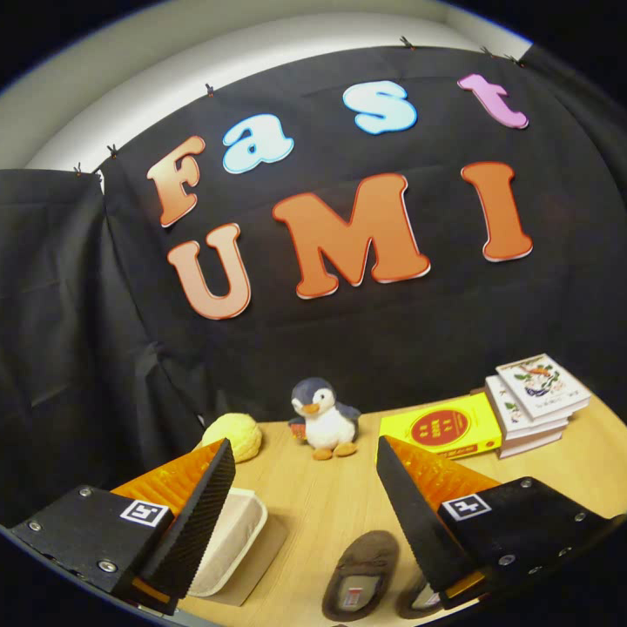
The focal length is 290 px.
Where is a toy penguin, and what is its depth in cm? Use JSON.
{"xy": [326, 423], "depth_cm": 60.8}
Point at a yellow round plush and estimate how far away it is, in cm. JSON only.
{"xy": [237, 428], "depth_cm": 65.1}
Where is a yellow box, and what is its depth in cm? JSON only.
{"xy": [454, 429], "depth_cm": 48.2}
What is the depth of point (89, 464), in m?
0.630
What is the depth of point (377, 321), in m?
0.737
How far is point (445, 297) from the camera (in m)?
0.655
